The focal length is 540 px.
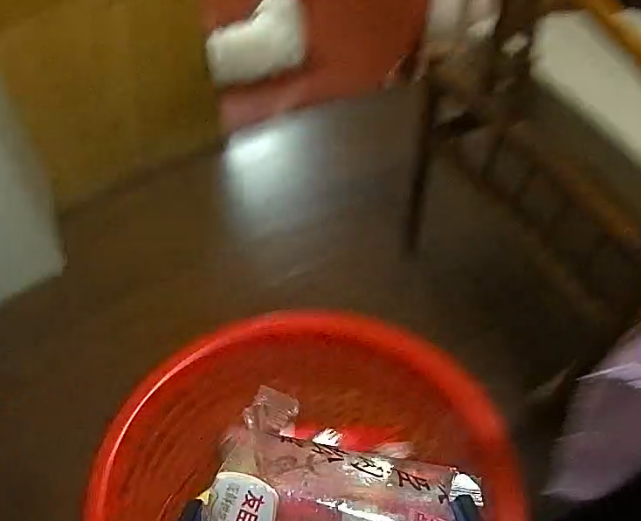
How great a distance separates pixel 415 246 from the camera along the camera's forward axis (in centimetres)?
110.6

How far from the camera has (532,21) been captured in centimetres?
57.6

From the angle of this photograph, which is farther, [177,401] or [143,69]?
[143,69]

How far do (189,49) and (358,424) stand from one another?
49.24 inches

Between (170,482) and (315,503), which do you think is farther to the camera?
(170,482)

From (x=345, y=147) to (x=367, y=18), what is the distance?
1.256 metres

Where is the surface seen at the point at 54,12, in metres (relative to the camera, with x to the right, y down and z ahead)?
(-0.603, -0.610, 1.053)

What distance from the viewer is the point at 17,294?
3.447 ft

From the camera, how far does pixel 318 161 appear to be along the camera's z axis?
134.2 centimetres

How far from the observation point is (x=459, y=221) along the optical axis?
1.150 meters

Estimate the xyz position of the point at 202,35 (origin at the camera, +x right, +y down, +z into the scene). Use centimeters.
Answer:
(-30.3, -60.3, 130.7)

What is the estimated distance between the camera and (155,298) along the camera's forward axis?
3.383 ft

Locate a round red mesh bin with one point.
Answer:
(187,427)

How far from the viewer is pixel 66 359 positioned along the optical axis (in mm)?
930

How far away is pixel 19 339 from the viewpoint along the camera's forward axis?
3.178 ft

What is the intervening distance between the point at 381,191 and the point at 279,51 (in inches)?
39.28

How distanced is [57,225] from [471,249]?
37.75 inches

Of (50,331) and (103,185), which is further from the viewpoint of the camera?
(103,185)
